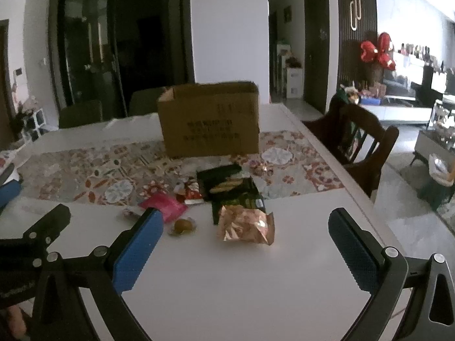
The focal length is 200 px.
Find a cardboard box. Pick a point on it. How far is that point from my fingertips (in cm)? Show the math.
Where the fingertips would meet: at (248, 204), depth ≈ 12.9 cm
Cardboard box: at (210, 127), depth ≈ 44.9 cm
Forward = object depth - fingertip depth = 44.9 - 12.9 = 32.0 cm
Right of the fingertips ≈ -8.3 cm
Down from the fingertips ≈ -8.4 cm
Distance = √(forward² + right² + down²) = √(32.0² + (-8.3)² + (-8.4)²) = 34.1 cm
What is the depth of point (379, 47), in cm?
207.4
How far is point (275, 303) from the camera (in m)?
0.184
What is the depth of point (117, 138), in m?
0.613
